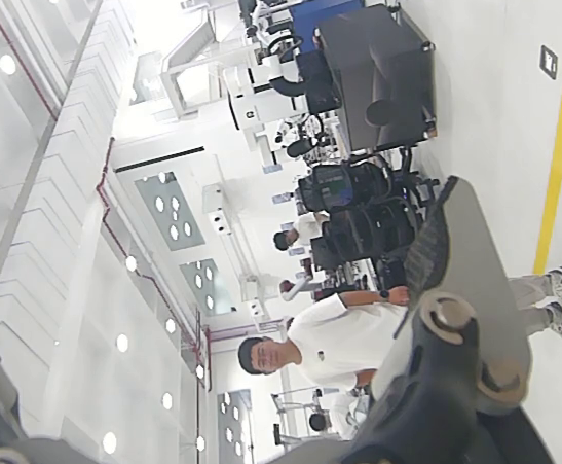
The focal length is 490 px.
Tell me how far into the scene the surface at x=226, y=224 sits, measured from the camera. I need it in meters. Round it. Approximately 7.2m
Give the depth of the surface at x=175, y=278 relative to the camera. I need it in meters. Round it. Approximately 7.9m
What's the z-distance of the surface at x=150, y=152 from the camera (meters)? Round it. Approximately 6.6m
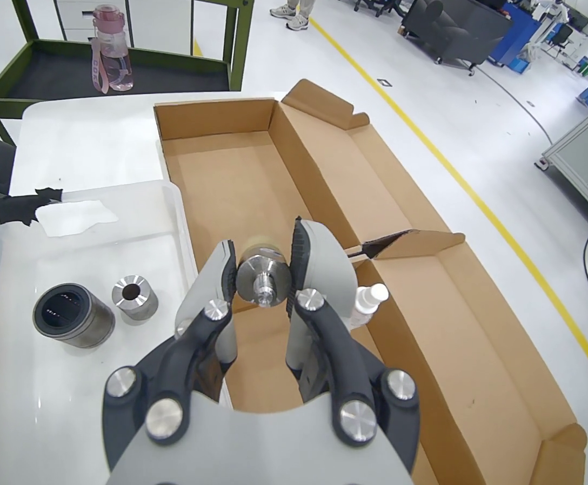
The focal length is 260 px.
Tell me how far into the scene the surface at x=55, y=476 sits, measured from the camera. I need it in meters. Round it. Approximately 0.2m
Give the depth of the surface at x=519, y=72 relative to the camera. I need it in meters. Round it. Approximately 4.0m
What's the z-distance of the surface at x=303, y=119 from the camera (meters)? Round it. Approximately 0.5m
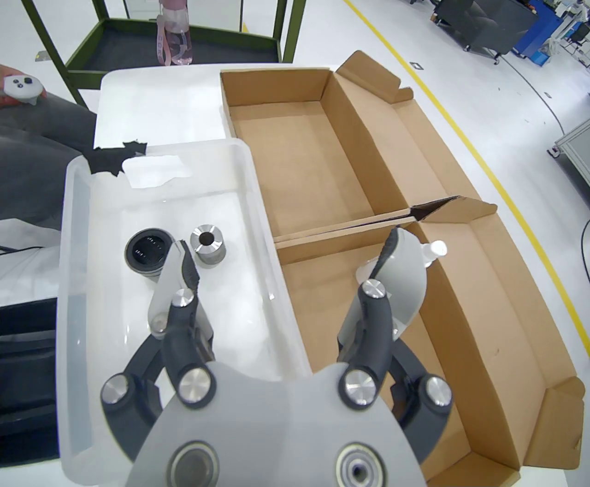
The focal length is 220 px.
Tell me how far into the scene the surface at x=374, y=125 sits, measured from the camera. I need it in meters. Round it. Approximately 0.4m
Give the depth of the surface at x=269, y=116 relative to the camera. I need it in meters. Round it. Approximately 0.4m
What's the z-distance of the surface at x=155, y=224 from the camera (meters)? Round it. Approximately 0.3m
